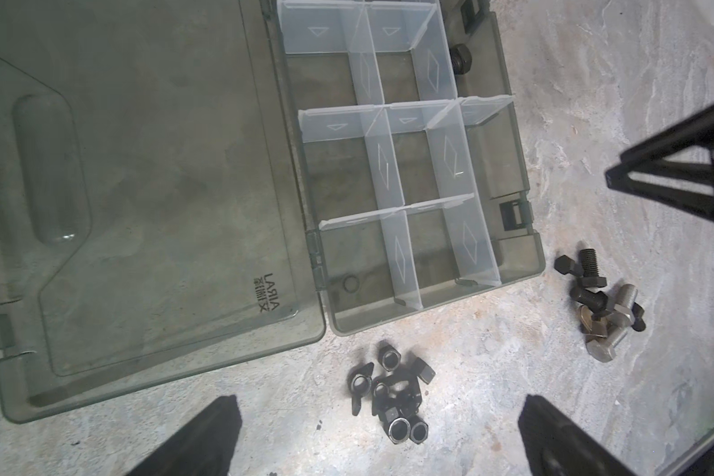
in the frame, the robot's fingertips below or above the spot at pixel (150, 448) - Above
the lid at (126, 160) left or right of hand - Left
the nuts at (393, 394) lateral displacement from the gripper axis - Right: 1.4 centimeters
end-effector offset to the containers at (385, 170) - Right: 0.7 centimeters, up: 2.2 centimeters, forward: 18.1 centimeters
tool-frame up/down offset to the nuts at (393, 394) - Down: 14.9 centimeters
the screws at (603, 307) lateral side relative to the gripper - Right
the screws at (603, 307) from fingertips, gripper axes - Right: 24.8 centimeters, down: 12.6 centimeters, forward: 19.8 centimeters
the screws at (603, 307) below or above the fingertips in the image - Above
